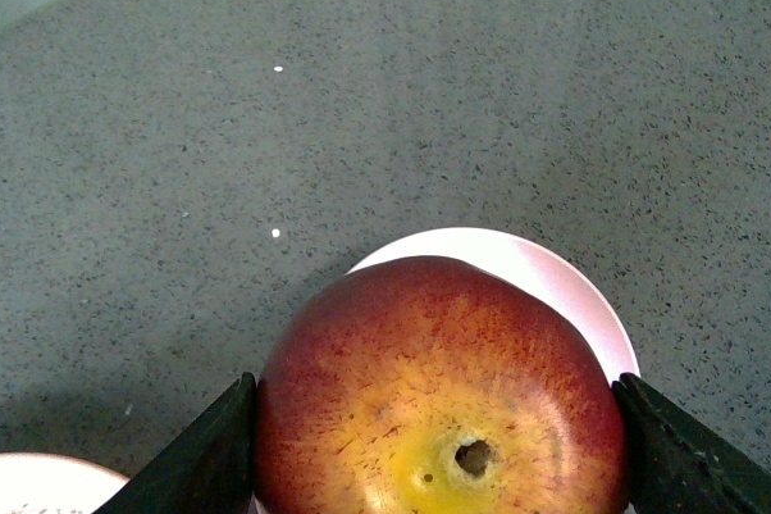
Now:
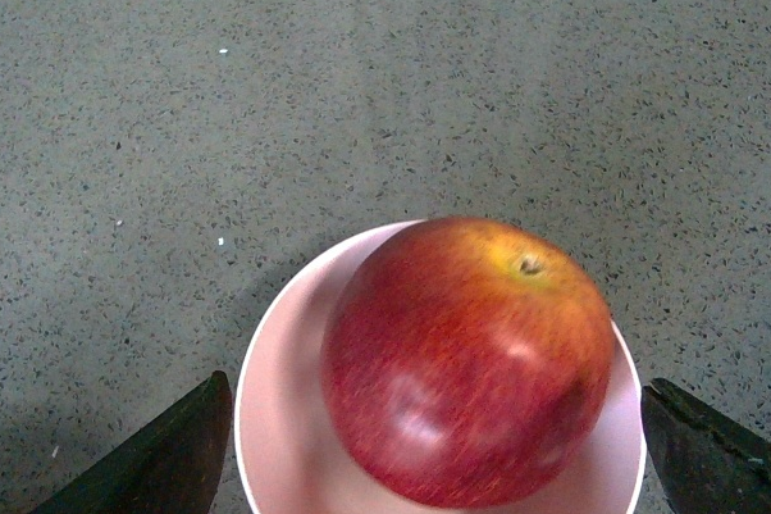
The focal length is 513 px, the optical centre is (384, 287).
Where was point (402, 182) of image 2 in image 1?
[437, 187]
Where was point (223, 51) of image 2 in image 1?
[278, 69]
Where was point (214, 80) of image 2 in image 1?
[270, 93]
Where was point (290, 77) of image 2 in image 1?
[337, 93]
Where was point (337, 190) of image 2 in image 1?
[379, 192]
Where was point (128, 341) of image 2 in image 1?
[193, 317]
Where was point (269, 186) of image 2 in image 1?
[319, 187]
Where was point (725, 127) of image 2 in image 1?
[722, 148]
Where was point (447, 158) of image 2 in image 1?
[476, 168]
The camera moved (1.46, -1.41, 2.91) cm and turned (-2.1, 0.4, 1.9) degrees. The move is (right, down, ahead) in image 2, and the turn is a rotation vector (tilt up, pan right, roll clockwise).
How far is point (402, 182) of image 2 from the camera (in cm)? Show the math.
In image 1: (437, 187)
Lens distortion: small
With the camera's turn undone = (437, 187) rotated by (2.1, -0.4, -1.9) degrees = (430, 166)
Disparity in x = 430 - 402 = 28 px
Pixels from centre = 430 - 384 = 46 px
Depth = (focal length * move right - pixels from centre * move ahead) / disparity = (513 * 1.46 - 46 * 2.91) / 28 = (748.98 - 133.86) / 28 = 615.12 / 28 = 22.0 cm
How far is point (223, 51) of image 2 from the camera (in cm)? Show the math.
In image 1: (278, 69)
Lens distortion: small
With the camera's turn undone = (278, 69) rotated by (2.1, -0.4, -1.9) degrees = (265, 50)
Disparity in x = 265 - 223 = 42 px
Pixels from centre = 265 - 384 = -119 px
Depth = (focal length * move right - pixels from centre * move ahead) / disparity = (513 * 1.46 - (-119) * 2.91) / 42 = (748.98 - (-346.29)) / 42 = 1095.27 / 42 = 26.1 cm
